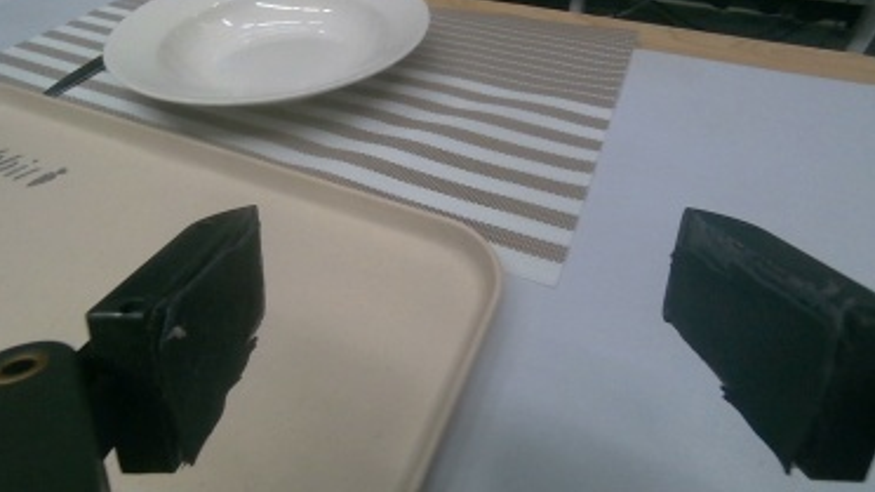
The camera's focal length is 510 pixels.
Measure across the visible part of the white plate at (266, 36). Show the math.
Real size: about 20.5 cm
Edges: (107, 60), (426, 11)
Size in pixels = sqrt((426 - 107)^2 + (60 - 11)^2) = 323 px
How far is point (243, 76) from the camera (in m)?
0.346
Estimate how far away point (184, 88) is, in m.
0.303
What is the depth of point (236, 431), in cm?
17.5
